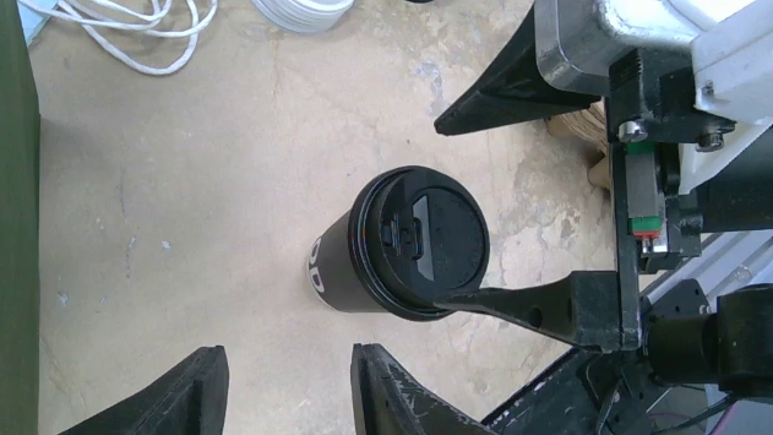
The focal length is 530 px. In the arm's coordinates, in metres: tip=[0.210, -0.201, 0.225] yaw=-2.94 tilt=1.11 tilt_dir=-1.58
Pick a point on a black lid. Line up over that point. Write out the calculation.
Black lid: pixel (424, 223)
Spot straight below the gripper: (178, 376)
Error right in the picture ≈ 0.112 m
Error up in the picture ≈ 0.081 m
Picture right, in the arm's axes = (cos(yaw), sin(yaw)) = (cos(-2.94), sin(-2.94)) = (-0.980, -0.200)
Picture up, in the arm's axes = (-sin(yaw), cos(yaw)) = (0.200, -0.980)
Move = error right * picture right + error up * picture up = 0.112 * (-0.980, -0.200) + 0.081 * (0.200, -0.980) = (-0.094, -0.102) m
Goal = tip + move = (0.210, -0.201) + (-0.094, -0.102) = (0.116, -0.303) m
Distance to move = sqrt((-0.094)^2 + (-0.102)^2) = 0.139 m
Already lined up (within 0.02 m)? 0.139 >= 0.02, so no
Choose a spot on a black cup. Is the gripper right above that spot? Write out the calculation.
Black cup: pixel (399, 254)
Spot straight below the gripper: (178, 376)
Error right in the picture ≈ 0.094 m
Error up in the picture ≈ 0.062 m
Picture right, in the arm's axes = (cos(yaw), sin(yaw)) = (cos(-2.94), sin(-2.94)) = (-0.980, -0.200)
Picture up, in the arm's axes = (-sin(yaw), cos(yaw)) = (0.200, -0.980)
Move = error right * picture right + error up * picture up = 0.094 * (-0.980, -0.200) + 0.062 * (0.200, -0.980) = (-0.080, -0.080) m
Goal = tip + move = (0.210, -0.201) + (-0.080, -0.080) = (0.130, -0.281) m
Distance to move = sqrt((-0.080)^2 + (-0.080)^2) = 0.113 m
Lined up (within 0.02 m)? 0.113 >= 0.02, so no
